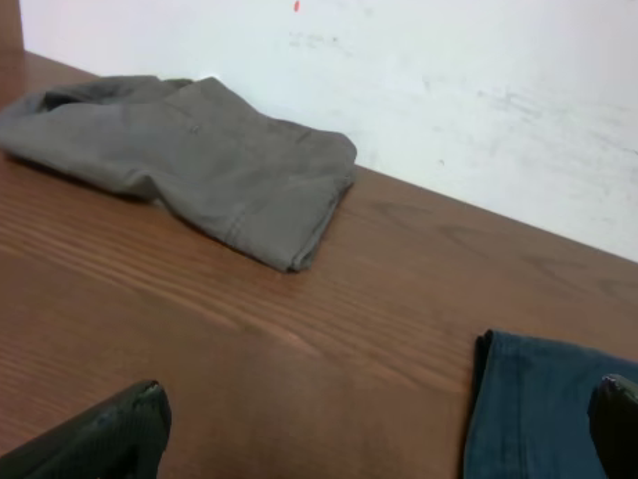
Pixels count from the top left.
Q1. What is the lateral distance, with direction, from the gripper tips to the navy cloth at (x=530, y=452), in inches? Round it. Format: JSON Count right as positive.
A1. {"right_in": 4}

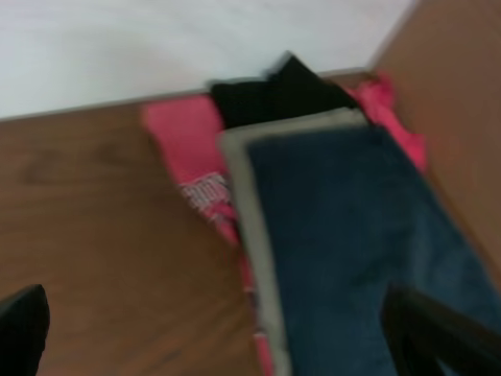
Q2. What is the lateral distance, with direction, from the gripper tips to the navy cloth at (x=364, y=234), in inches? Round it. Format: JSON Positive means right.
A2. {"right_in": 7}

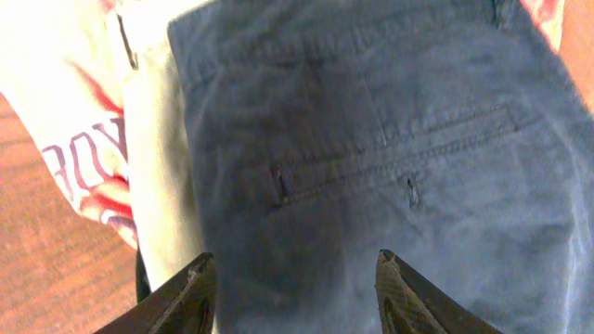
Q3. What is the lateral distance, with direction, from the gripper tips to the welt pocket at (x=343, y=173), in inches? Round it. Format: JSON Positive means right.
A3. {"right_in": 1}

